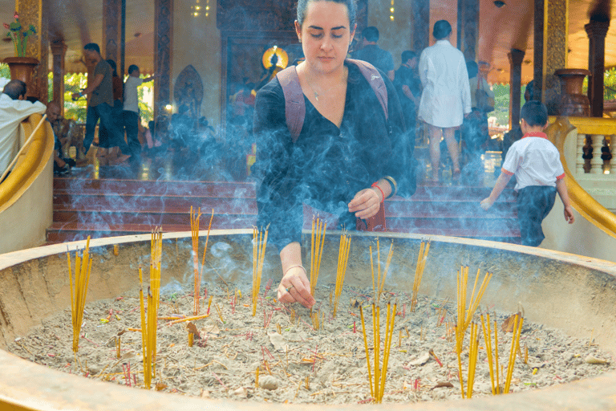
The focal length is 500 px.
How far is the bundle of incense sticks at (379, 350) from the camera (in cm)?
83.9
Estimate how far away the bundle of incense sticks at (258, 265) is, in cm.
157.7
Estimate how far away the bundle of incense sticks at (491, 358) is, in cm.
82.2
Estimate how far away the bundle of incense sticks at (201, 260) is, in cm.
156.8
